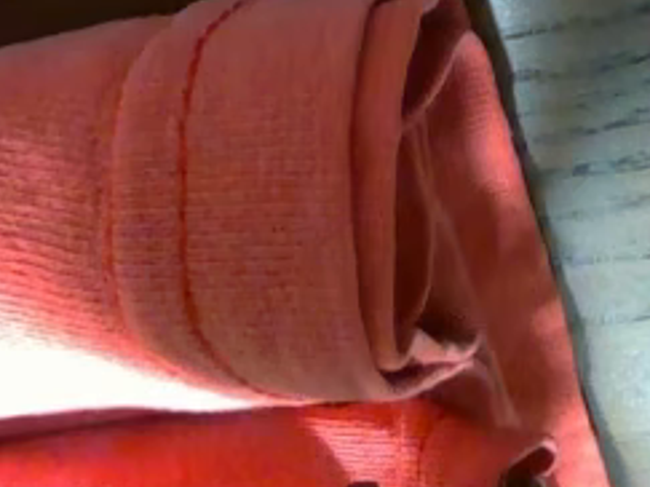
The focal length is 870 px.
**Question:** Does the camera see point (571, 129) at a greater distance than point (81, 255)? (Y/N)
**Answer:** Y

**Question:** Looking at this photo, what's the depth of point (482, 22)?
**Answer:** Roughly 0.085 metres from the viewpoint.

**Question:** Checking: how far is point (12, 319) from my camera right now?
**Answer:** I'd say 0.071 metres.

